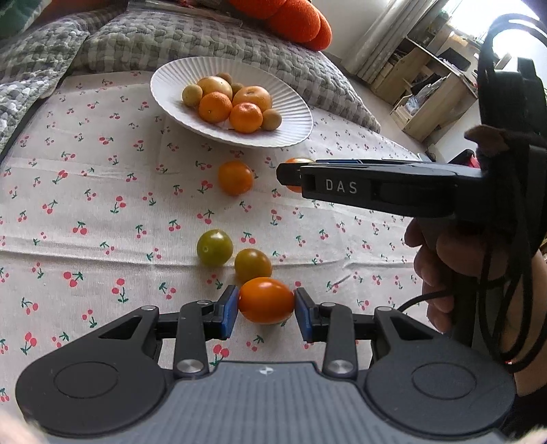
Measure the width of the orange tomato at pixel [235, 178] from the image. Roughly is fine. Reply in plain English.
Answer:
Approximately 0.03 m.
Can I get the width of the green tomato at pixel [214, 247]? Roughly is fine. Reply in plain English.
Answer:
Something like 0.03 m.
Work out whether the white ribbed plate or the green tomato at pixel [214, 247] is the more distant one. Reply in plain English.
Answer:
the white ribbed plate
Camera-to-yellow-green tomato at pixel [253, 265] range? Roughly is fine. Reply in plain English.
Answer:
Close to 0.20 m.
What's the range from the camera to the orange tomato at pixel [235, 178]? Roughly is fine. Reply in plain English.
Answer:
It's 0.24 m away.
